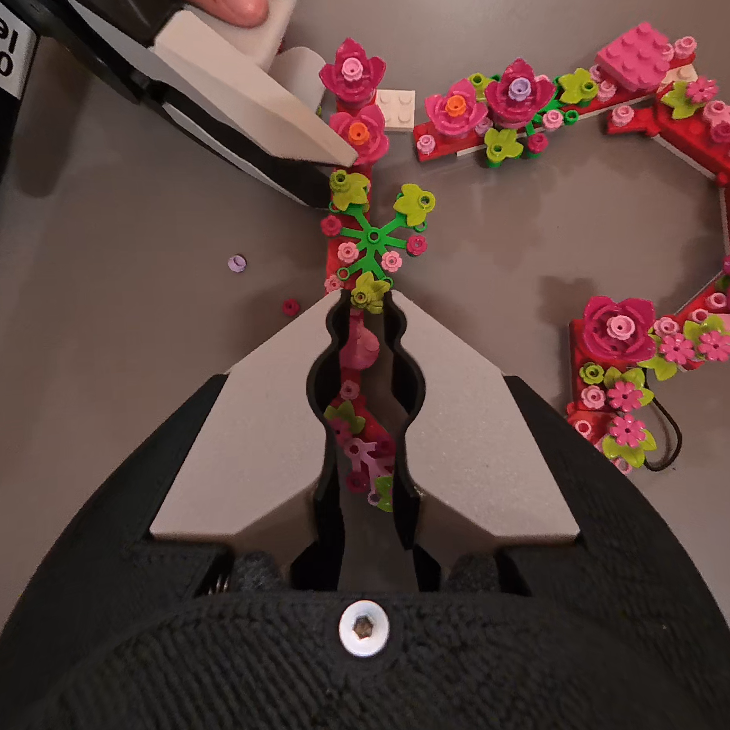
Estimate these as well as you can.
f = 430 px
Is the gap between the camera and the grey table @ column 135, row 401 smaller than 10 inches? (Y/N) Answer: Y.
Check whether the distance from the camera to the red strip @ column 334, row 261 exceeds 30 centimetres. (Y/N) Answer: N.
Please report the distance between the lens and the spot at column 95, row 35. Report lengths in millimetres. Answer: Depth: 148 millimetres.
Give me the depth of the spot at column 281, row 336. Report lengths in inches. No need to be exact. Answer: Roughly 4 inches.
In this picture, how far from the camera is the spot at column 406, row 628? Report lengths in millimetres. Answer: The depth is 53 millimetres.
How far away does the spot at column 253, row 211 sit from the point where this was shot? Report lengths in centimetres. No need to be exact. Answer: It's 20 centimetres away.
